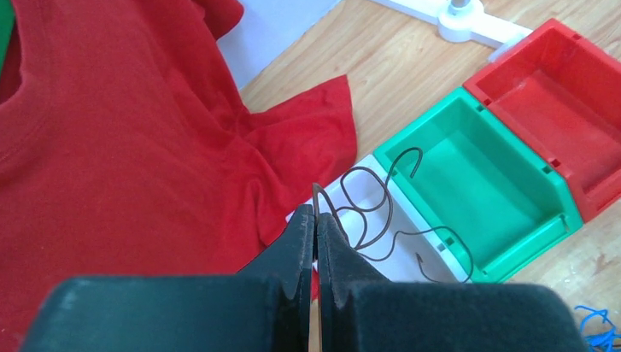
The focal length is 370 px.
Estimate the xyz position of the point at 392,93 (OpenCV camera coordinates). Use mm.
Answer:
(114, -114, 508)

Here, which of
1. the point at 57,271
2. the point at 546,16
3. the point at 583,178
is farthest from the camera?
the point at 546,16

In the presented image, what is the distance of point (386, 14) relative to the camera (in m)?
0.553

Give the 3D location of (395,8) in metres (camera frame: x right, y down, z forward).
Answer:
(0.128, -0.252, 0.546)

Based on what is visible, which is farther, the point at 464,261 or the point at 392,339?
the point at 464,261

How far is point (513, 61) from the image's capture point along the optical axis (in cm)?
39.3

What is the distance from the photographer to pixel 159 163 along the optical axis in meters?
0.313

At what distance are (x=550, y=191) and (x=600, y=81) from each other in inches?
5.35

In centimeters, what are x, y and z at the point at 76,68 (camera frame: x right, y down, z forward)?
(-15.0, -6.9, 23.7)

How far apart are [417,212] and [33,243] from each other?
306mm

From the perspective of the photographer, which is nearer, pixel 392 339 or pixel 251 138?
pixel 392 339

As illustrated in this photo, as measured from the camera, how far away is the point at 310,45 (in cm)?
58.5

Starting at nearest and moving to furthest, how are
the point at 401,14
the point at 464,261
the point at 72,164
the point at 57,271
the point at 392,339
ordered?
1. the point at 392,339
2. the point at 57,271
3. the point at 72,164
4. the point at 464,261
5. the point at 401,14

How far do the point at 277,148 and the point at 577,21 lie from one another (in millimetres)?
415

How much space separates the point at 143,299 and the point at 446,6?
545mm

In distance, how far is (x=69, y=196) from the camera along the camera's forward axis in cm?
20.8

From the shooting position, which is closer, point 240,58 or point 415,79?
point 415,79

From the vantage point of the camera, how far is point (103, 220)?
0.228m

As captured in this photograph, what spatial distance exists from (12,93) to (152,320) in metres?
0.224

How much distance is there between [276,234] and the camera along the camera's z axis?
0.427 meters

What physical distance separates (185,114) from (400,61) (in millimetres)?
302

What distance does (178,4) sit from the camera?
38.1 centimetres

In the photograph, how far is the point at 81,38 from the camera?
25.0cm
